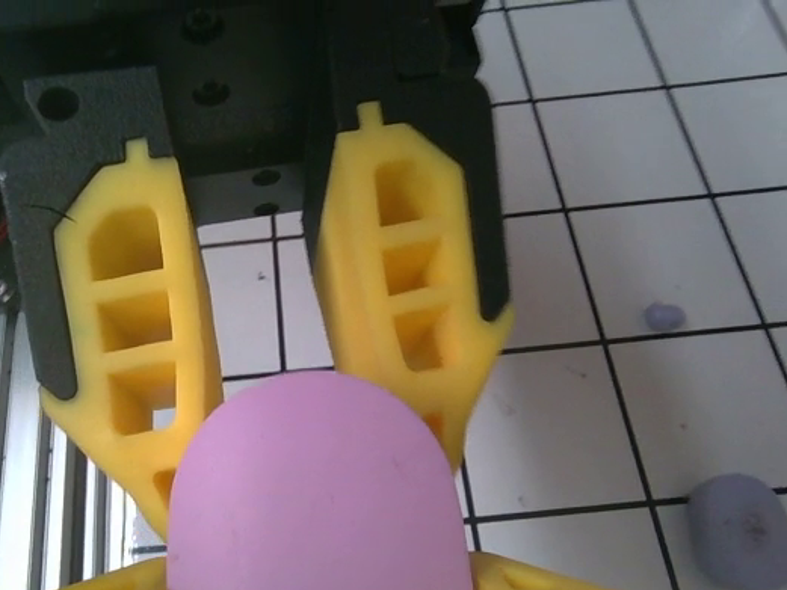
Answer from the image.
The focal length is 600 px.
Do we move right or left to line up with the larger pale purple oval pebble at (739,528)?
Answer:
Right
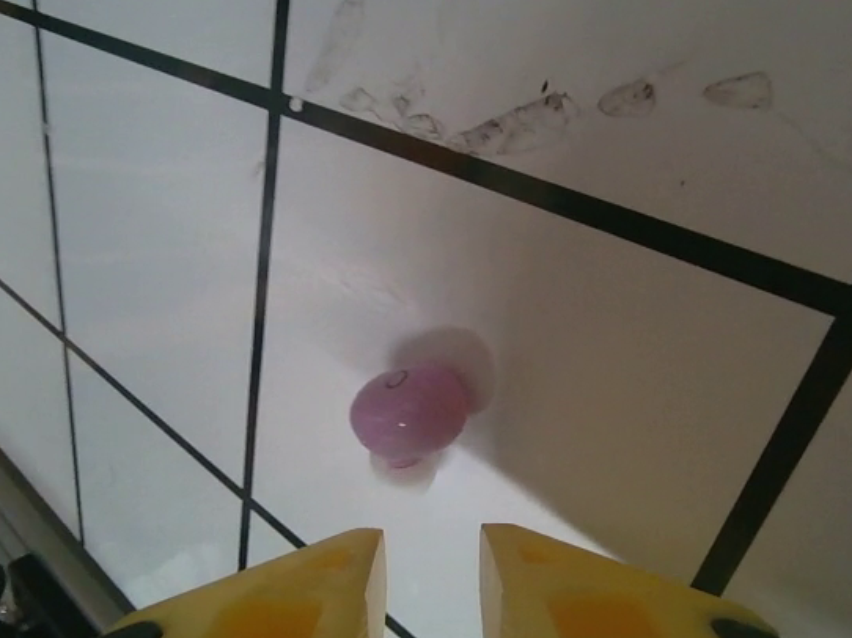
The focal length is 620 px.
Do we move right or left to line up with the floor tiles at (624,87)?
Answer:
Right
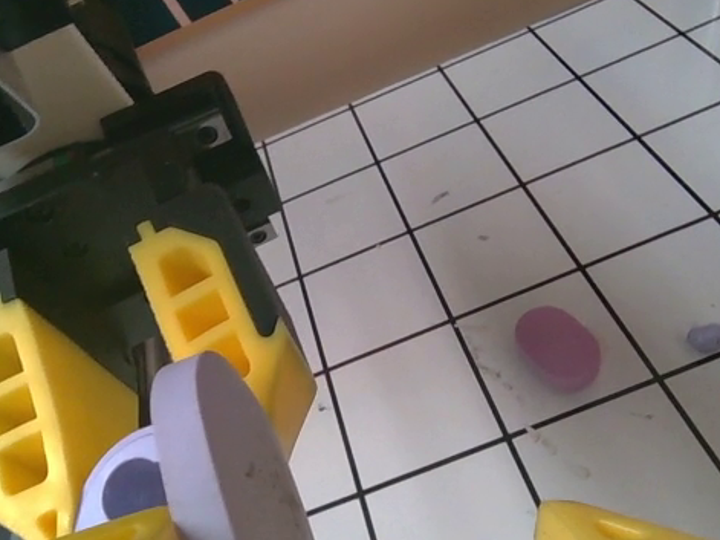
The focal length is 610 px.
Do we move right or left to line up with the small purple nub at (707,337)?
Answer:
Right
